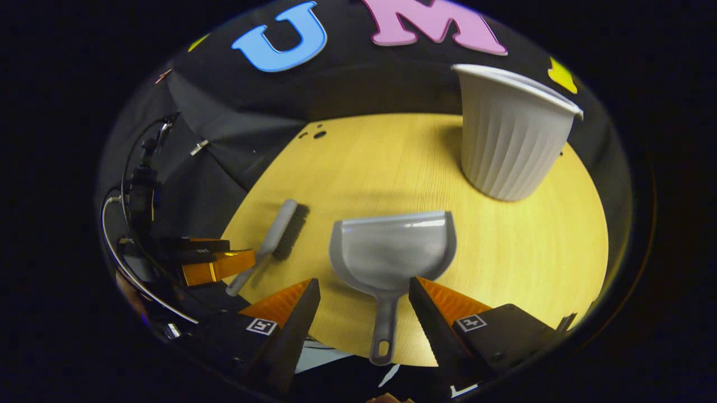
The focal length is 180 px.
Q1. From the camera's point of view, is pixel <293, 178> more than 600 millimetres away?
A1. No.

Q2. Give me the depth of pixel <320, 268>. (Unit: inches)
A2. 11.8 inches.

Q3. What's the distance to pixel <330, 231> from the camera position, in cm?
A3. 34.4 centimetres.

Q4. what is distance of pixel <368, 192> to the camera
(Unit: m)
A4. 0.379 metres.

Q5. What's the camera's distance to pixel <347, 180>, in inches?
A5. 16.4 inches.

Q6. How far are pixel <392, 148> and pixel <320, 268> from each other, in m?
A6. 0.363 metres.

